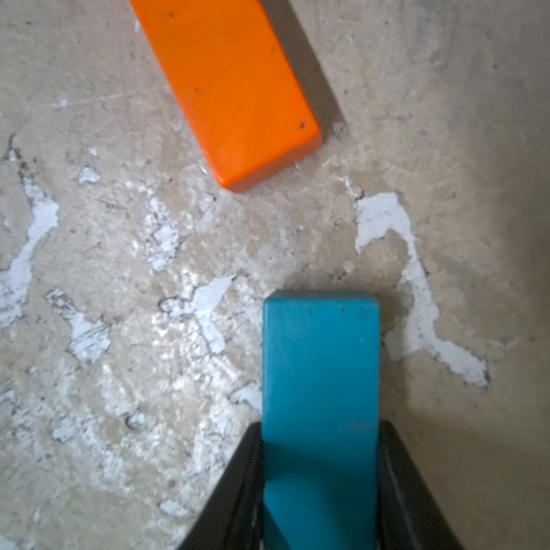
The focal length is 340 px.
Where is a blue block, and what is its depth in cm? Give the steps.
Pixel: (320, 328)
Endpoints: (262, 420), (378, 421)
Apparent size = sqrt((378 - 262)**2 + (421 - 420)**2) = 116 px
Actual size ~ 2.9 cm
Distance = focal length * actual size / apparent size = 340 * 2.9 / 116 = 8.5 cm
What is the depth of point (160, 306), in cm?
10.0
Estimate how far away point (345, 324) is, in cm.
8.4
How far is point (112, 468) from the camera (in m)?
0.10
